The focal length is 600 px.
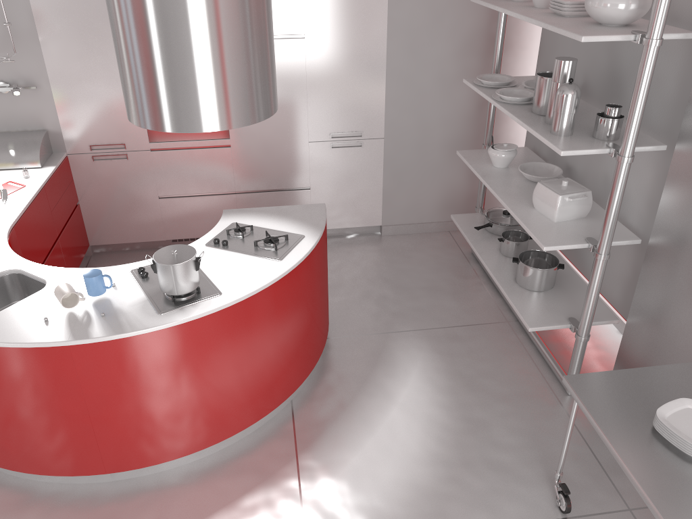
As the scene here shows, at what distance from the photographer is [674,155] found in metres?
2.79

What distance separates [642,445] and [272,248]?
74.1 inches

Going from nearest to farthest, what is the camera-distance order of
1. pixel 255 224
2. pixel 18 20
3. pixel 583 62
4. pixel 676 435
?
pixel 676 435, pixel 255 224, pixel 583 62, pixel 18 20

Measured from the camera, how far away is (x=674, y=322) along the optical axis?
287 centimetres

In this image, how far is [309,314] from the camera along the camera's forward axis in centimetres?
328

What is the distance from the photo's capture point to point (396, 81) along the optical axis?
4.54 meters

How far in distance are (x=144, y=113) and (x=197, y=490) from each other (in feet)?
5.78

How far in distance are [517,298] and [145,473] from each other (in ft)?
7.40

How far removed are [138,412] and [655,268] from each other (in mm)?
2575

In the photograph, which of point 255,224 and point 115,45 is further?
point 255,224

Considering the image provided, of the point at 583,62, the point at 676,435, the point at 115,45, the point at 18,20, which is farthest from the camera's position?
the point at 18,20

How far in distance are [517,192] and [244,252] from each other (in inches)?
67.3

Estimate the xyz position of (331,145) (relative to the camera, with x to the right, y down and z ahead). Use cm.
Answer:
(-11, -90, 471)

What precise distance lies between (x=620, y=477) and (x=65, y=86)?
167 inches

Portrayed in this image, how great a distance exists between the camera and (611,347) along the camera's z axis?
3820 millimetres

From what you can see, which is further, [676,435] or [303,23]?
[303,23]

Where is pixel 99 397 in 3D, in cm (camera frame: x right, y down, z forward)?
(-108, 60, 262)

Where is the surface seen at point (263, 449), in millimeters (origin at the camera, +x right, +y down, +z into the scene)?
(-428, 980, 3098)

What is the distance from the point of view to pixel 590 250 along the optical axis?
3.07m

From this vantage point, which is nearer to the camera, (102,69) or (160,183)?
(102,69)

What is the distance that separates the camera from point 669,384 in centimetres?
251

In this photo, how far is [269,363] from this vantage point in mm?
3047

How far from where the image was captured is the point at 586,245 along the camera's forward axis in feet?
10.1
